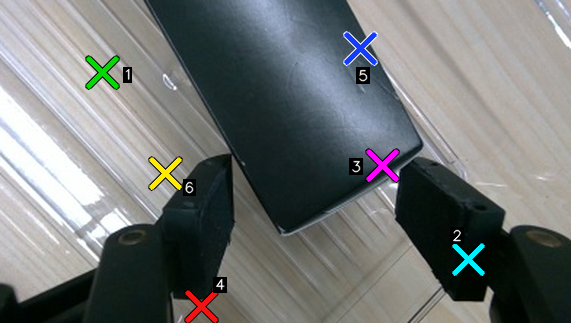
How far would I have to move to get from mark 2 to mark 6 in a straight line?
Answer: 0.11 metres
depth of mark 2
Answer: 0.07 metres
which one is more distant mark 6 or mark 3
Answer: mark 6
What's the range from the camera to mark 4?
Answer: 0.14 metres
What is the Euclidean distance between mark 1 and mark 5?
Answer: 0.11 metres
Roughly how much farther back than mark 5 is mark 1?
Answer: 0.03 metres
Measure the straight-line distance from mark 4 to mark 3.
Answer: 0.10 metres
